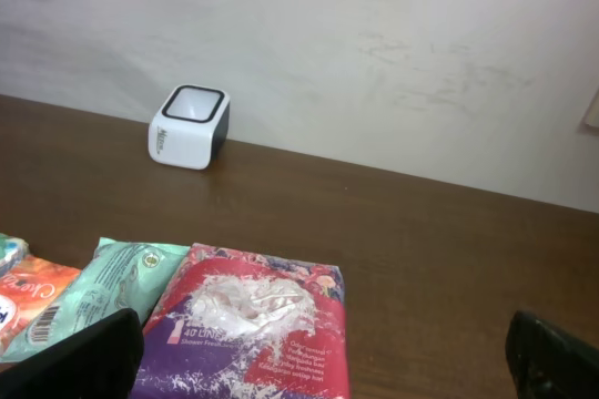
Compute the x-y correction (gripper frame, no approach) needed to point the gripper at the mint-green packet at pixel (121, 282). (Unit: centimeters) 14.9 cm left / 9.7 cm down
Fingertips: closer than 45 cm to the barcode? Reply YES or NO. YES
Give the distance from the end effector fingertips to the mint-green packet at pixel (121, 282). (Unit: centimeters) 22.8 cm
